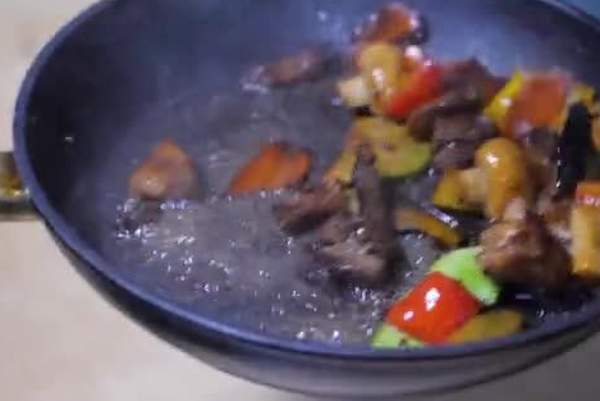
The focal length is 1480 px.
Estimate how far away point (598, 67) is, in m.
0.60
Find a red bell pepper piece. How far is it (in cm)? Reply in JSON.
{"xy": [434, 309], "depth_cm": 50.7}
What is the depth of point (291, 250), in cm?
55.5
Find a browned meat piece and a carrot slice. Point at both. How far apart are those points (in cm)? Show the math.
Browned meat piece: at (370, 231), depth ~ 54.4 cm
Carrot slice: at (273, 169), depth ~ 59.2 cm
Difference in the image plane ~ 4.2 cm
Depth difference = 59.2 - 54.4 = 4.8 cm
Distance = sqrt(difference in the image plane**2 + depth difference**2) = sqrt(4.2**2 + 4.8**2) = 6.4 cm
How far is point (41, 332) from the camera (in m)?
0.60
